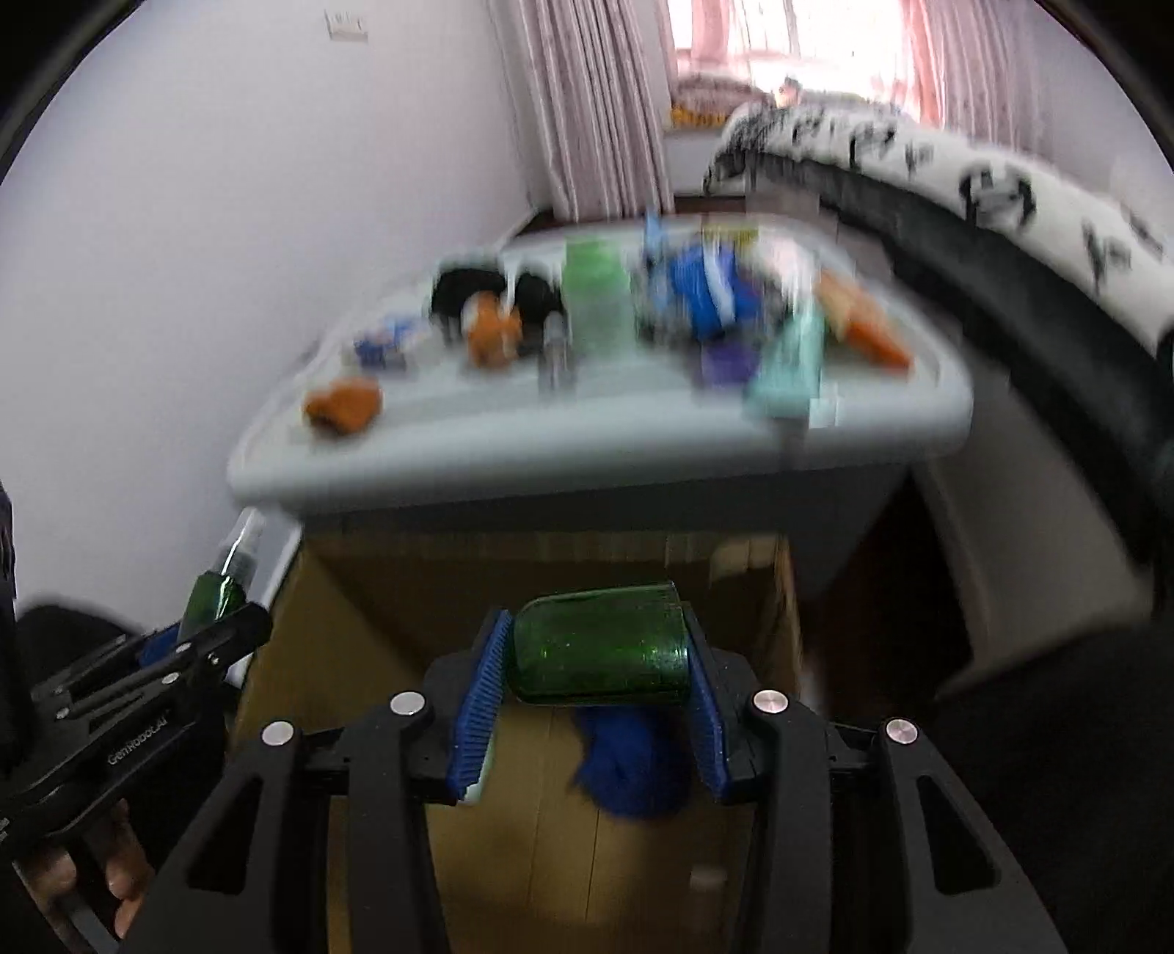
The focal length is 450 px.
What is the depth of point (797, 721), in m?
0.068
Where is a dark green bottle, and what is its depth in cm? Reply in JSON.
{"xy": [593, 647], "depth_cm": 9.9}
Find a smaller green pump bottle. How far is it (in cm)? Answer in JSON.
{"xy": [221, 588], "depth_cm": 13.7}
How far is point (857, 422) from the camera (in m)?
0.232
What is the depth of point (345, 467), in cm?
28.1
